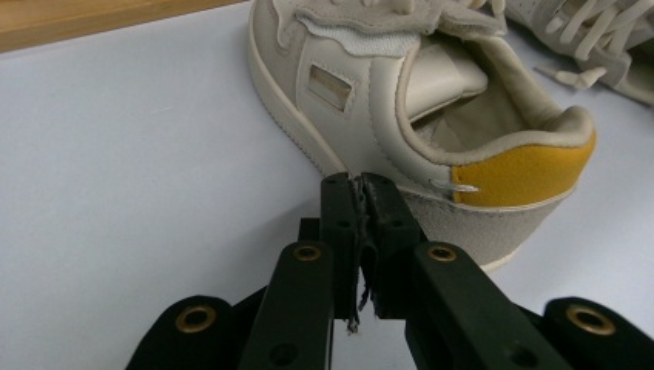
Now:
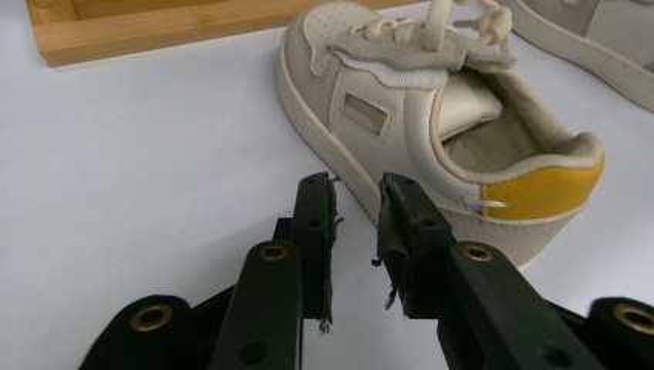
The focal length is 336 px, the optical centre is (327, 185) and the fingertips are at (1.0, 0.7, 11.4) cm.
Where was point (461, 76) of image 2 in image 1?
[442, 44]
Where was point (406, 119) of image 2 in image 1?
[371, 91]
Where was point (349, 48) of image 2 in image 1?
[315, 14]
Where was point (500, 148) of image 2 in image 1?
[485, 127]
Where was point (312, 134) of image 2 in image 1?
[281, 113]
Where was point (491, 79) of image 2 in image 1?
[474, 48]
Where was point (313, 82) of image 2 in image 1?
[280, 55]
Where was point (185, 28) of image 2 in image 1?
[143, 5]
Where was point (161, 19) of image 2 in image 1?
out of view
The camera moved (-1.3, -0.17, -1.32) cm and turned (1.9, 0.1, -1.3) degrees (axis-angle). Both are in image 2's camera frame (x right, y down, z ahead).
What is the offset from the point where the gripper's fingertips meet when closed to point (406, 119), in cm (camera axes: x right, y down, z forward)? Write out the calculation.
In image 1: (371, 91)
Lens distortion: small
Without the rotation = (371, 91) rotated by (-1.9, -0.1, 1.3) degrees = (372, 104)
Parallax in x = 372 - 406 = -34 px
Pixels from centre = 372 - 327 = 45 px
Depth = (focal length * move right - pixels from centre * move ahead) / parallax = (336 * (-1.3) - 45 * (-1.32)) / (-34) = (-436.8 - (-59.4)) / (-34) = -377.4 / (-34) = 11.1 cm
Right of the camera = (x - centre x) * depth / focal length = (406 - 327) * 11.1 / 336 = 2.6 cm
Down from the camera = (y - centre y) * depth / focal length = (119 - 185) * 11.1 / 336 = -2.2 cm
From the fingertips = (right, down, depth) - fingertips = (2.6, -2.2, 11.1) - (1.0, 0.7, 11.4) = (1.6, -2.9, -0.3) cm
Between the fingers? no
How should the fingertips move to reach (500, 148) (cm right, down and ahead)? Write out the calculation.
In image 1: (485, 127)
Lens distortion: small
Without the rotation = (485, 127) rotated by (-1.9, -0.1, 1.3) degrees = (485, 142)
Parallax in x = 485 - 500 = -15 px
Pixels from centre = 485 - 327 = 158 px
Depth = (focal length * move right - pixels from centre * move ahead) / parallax = (336 * (-1.3) - 158 * (-1.32)) / (-15) = (-436.8 - (-208.56)) / (-15) = -228.24 / (-15) = 15.2 cm
Right of the camera = (x - centre x) * depth / focal length = (500 - 327) * 15.2 / 336 = 7.8 cm
Down from the camera = (y - centre y) * depth / focal length = (148 - 185) * 15.2 / 336 = -1.7 cm
From the fingertips = (right, down, depth) - fingertips = (7.8, -1.7, 15.2) - (1.0, 0.7, 11.4) = (6.8, -2.4, 3.8) cm
Between the fingers? no
